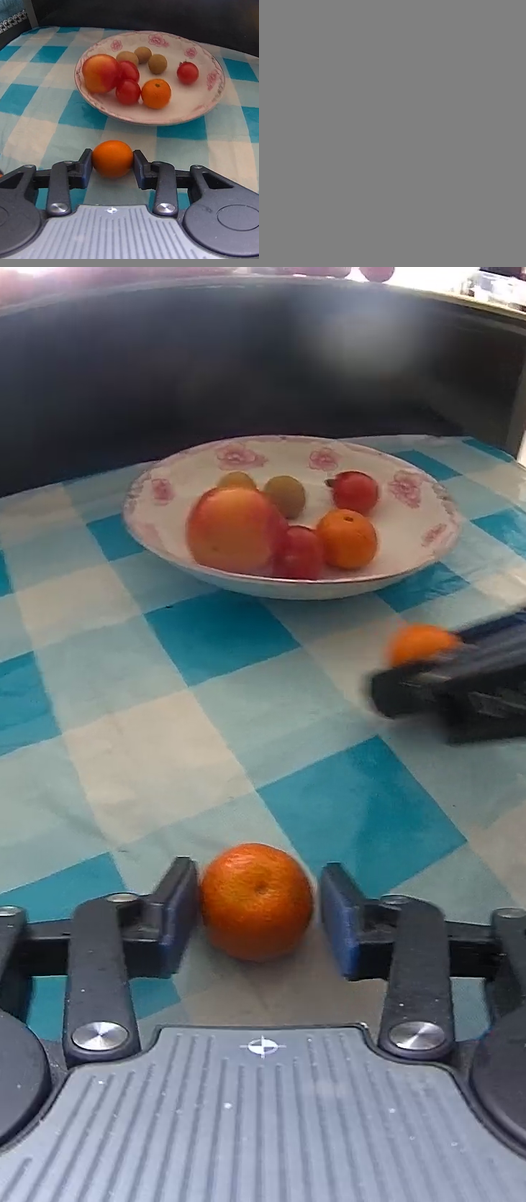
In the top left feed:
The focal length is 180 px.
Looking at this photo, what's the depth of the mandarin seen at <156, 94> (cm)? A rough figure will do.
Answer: 18 centimeters or so.
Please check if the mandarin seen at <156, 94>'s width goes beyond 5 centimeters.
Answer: No
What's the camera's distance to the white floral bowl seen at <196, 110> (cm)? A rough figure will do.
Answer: It's 16 centimeters away.
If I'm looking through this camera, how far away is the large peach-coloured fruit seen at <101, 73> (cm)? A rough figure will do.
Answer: Looks like 18 centimeters.
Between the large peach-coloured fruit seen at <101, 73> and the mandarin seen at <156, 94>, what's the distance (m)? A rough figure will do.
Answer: Estimated: 0.06 meters.
